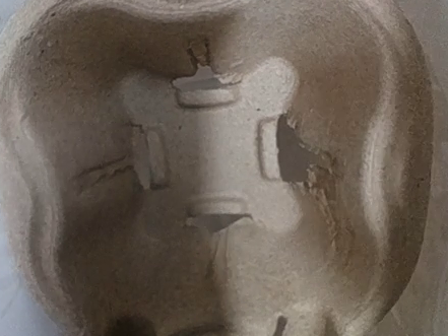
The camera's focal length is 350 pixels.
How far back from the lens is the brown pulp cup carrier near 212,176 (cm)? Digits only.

10.7

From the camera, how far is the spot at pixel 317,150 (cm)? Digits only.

9.7

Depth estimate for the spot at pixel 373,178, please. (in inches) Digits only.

2.8

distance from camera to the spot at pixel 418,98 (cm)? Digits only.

6.5

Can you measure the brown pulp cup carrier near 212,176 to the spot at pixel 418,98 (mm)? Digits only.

63

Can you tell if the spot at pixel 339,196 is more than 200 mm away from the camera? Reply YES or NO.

NO

